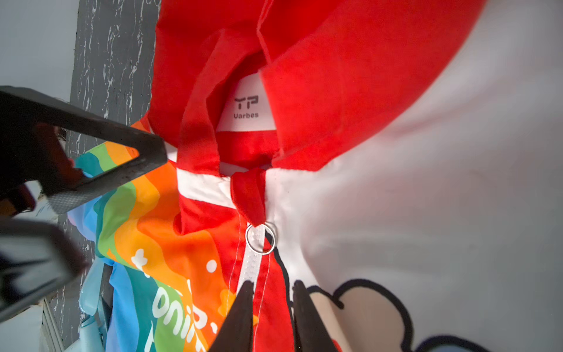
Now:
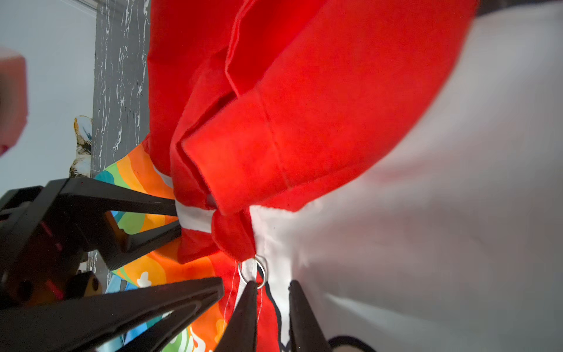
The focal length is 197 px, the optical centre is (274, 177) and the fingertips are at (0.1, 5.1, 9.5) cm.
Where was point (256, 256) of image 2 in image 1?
[266, 223]
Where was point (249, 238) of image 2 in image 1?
[261, 203]
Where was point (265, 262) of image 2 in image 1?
[274, 228]
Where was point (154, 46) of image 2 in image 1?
[164, 14]
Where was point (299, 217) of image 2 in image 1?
[317, 178]
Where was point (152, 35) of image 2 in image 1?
[162, 4]
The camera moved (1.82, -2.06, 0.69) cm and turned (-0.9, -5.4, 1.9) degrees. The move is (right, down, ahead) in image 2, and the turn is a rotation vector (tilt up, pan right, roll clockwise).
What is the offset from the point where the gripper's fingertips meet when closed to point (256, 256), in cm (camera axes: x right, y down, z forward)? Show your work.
In image 1: (266, 223)
Lens distortion: small
Corrected for the turn = (266, 223) rotated by (0.9, 5.4, -1.9) degrees = (286, 220)
Shift in y = 220 - 256 = -36 px
Pixels from centre = 220 - 177 = 43 px
Depth = (focal length · move down - pixels from centre · move ahead) / shift = (197 · (-2.06) - 43 · 0.69) / (-36) = (-405.82 - 29.67) / (-36) = -435.49 / (-36) = 12.1 cm
Right of the camera ≈ -1.1 cm
Down from the camera ≈ 4.5 cm
Offset = (right, down, depth) - fingertips = (-1.1, 4.5, 12.1) - (0.1, 5.1, 9.5) = (-1.2, -0.6, 2.6) cm
Between the fingers? no
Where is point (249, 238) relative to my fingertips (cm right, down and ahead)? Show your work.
In image 1: (261, 203)
Lens distortion: small
Corrected for the turn = (261, 203) rotated by (0.9, 5.4, -1.9) degrees = (280, 200)
Shift in y = 200 - 238 = -38 px
Pixels from centre = 200 - 177 = 23 px
Depth = (focal length · move down - pixels from centre · move ahead) / shift = (197 · (-2.06) - 23 · 0.69) / (-38) = (-405.82 - 15.87) / (-38) = -421.69 / (-38) = 11.1 cm
Right of the camera ≈ -1.4 cm
Down from the camera ≈ 3.2 cm
Offset = (right, down, depth) - fingertips = (-1.4, 3.2, 11.1) - (0.1, 5.1, 9.5) = (-1.5, -1.9, 1.6) cm
Between the fingers? no
